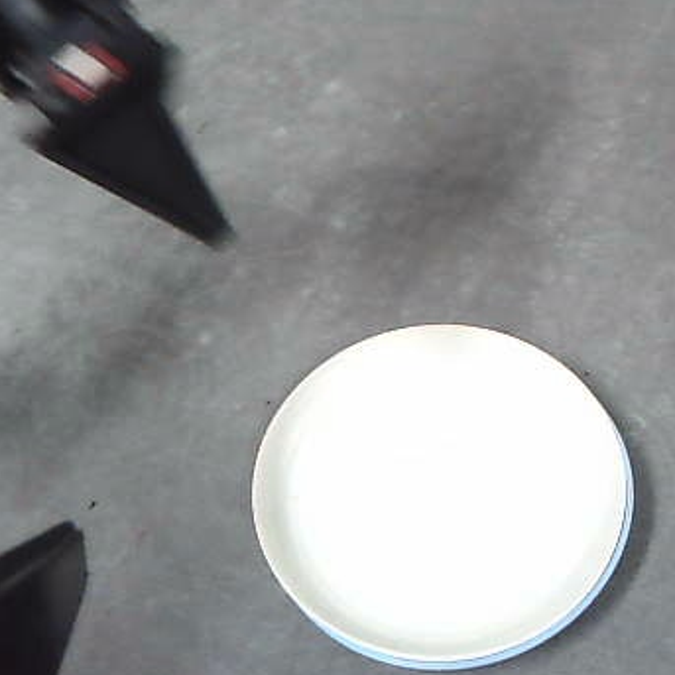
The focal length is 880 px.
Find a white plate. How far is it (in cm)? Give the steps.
Pixel: (443, 487)
Edges: (315, 624), (570, 370)
Span in pixels = √((570 - 315)² + (624 - 370)²) = 360 px
Real span ≈ 20.1 cm
Depth = focal length × real span / span in pixels = 880 × 20.1 / 360 = 49.1 cm
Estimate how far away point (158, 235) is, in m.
0.695
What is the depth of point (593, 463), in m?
0.490
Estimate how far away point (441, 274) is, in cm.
62.2
